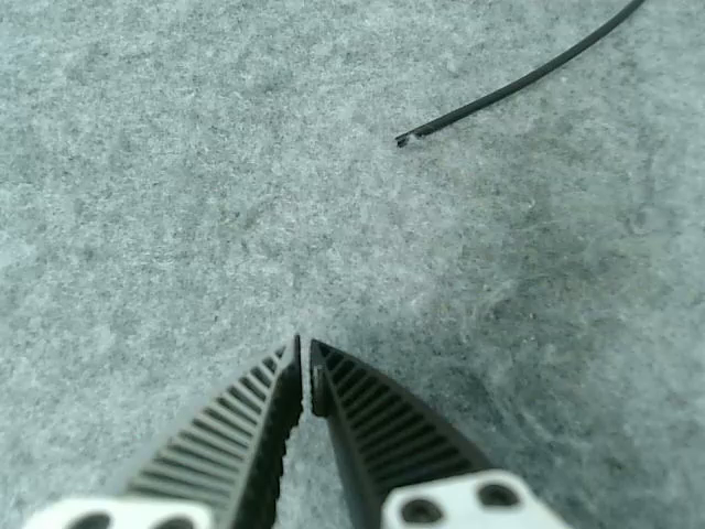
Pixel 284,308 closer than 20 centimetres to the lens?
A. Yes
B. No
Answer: A
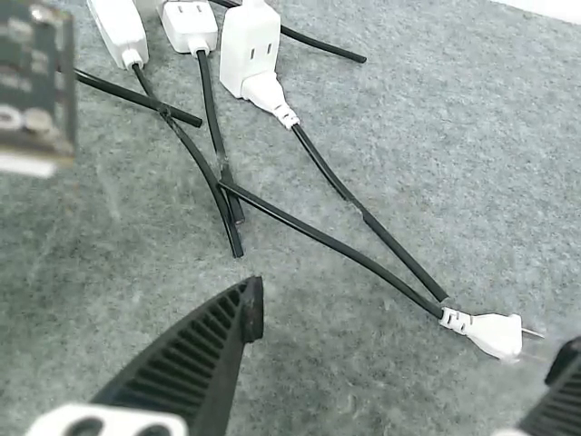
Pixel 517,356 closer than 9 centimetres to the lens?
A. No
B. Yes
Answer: A
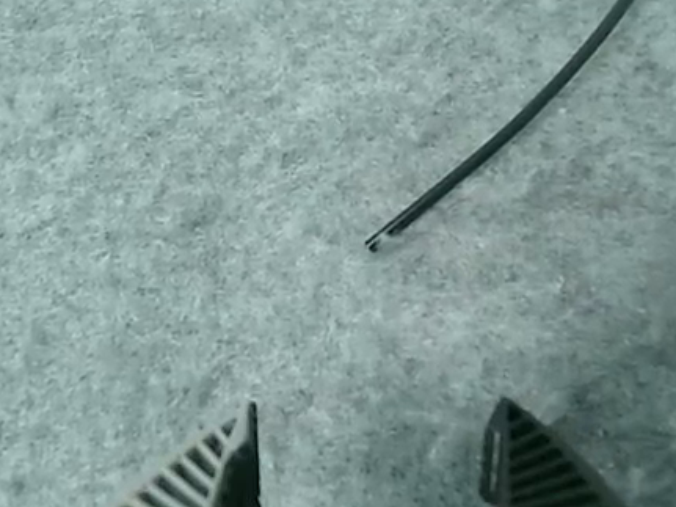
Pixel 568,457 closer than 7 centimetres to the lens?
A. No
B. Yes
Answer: A
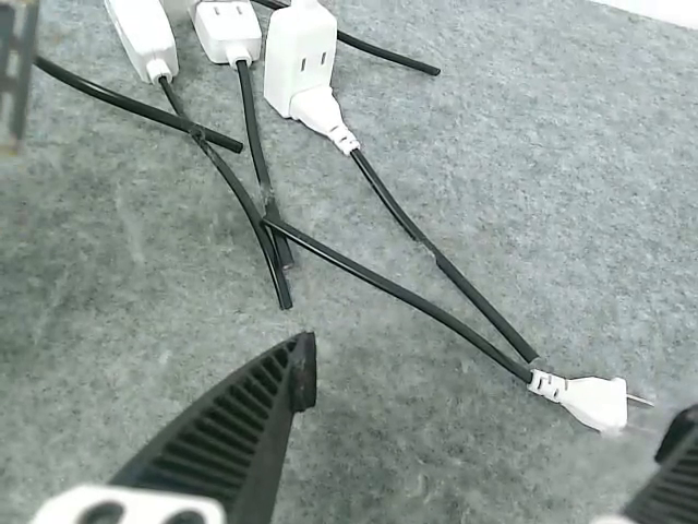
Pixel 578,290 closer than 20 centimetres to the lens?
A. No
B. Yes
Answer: A
